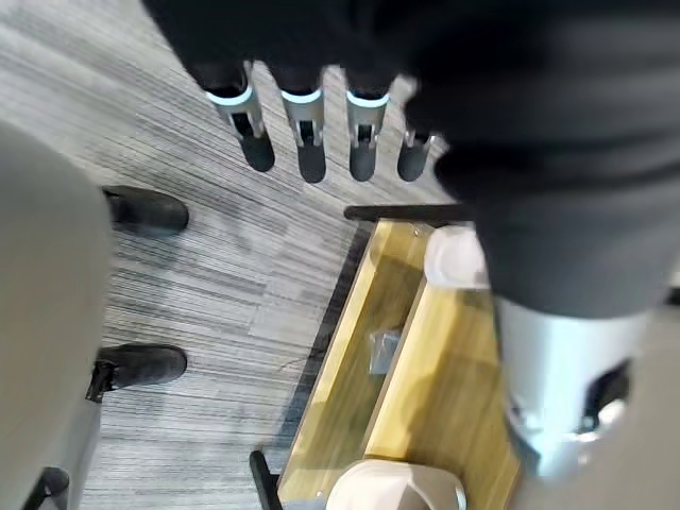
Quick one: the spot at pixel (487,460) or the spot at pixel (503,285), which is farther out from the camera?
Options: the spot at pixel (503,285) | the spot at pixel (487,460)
the spot at pixel (487,460)
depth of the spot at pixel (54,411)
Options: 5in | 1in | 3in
5in
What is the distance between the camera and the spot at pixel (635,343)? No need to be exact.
4in.
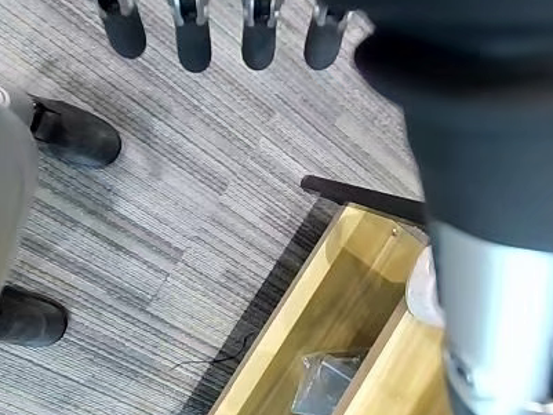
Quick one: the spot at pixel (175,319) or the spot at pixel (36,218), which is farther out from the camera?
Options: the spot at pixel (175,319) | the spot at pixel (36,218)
the spot at pixel (175,319)
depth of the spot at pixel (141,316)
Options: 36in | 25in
25in
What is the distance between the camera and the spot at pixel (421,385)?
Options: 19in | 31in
19in
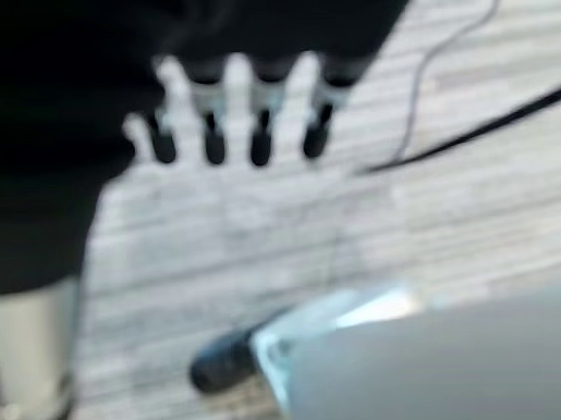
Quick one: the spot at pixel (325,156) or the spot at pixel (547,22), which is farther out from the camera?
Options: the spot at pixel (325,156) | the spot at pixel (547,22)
the spot at pixel (547,22)
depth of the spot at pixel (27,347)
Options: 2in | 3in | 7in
3in
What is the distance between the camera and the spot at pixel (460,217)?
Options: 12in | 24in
24in
